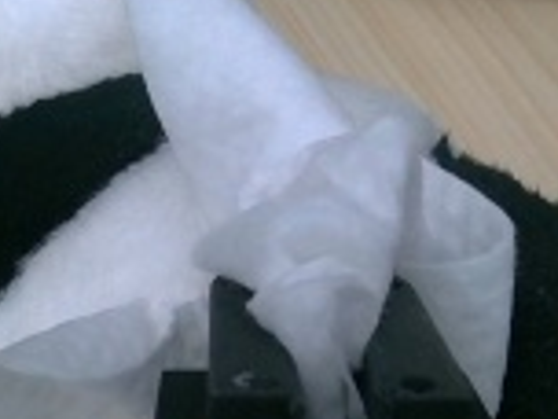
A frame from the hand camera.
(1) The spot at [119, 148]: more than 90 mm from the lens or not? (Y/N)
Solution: Y.
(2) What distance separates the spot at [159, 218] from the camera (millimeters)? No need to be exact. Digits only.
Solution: 124
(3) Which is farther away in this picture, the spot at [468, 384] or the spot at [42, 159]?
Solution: spot at [42, 159]
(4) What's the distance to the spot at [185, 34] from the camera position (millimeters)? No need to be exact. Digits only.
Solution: 135
